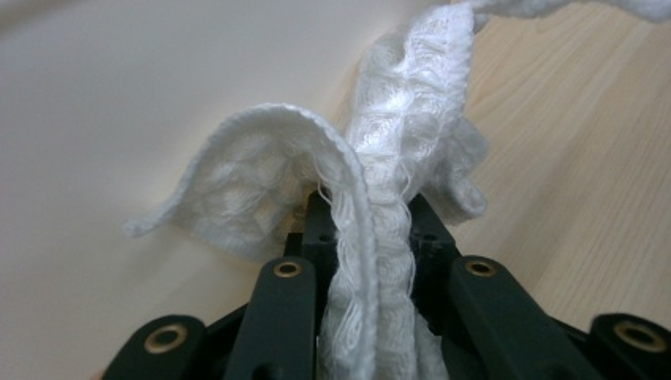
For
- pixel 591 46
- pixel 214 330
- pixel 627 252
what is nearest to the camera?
pixel 214 330

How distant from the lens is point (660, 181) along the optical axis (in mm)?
169

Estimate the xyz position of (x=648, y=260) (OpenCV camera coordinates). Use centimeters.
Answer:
(13.5, 3.0, 14.7)

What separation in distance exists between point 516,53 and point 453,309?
0.255m

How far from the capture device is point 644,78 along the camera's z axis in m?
0.216

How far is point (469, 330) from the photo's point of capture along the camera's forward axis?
0.198ft

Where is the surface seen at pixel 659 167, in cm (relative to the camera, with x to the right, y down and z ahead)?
(16.6, -1.2, 17.5)

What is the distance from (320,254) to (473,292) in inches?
1.30

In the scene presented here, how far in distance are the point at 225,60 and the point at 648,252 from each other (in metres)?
0.254

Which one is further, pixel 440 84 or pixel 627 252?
pixel 627 252

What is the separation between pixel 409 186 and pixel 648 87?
221mm

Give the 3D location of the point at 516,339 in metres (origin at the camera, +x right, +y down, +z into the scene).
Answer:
(0.028, 0.023, 0.052)

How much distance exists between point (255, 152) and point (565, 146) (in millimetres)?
183

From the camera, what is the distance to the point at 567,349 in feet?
0.163

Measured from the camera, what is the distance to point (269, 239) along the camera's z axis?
12.7cm

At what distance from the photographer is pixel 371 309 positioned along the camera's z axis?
0.217 feet

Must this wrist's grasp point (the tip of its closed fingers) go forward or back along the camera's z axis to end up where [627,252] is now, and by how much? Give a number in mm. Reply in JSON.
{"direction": "forward", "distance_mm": 38}

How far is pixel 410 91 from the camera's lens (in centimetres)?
9.3

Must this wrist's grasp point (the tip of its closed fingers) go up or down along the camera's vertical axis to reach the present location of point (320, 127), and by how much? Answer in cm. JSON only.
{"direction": "up", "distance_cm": 2.2}

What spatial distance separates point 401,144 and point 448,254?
2.9 centimetres

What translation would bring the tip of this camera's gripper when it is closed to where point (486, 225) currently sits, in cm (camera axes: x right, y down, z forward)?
(6.7, 1.0, 6.1)

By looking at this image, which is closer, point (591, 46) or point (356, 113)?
point (356, 113)

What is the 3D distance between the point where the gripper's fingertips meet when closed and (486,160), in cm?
12.0

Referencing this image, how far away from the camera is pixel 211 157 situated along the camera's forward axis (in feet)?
0.323

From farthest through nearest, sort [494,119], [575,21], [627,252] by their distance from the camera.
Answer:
1. [575,21]
2. [494,119]
3. [627,252]

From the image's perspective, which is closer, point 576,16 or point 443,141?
point 443,141

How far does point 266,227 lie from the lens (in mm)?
121
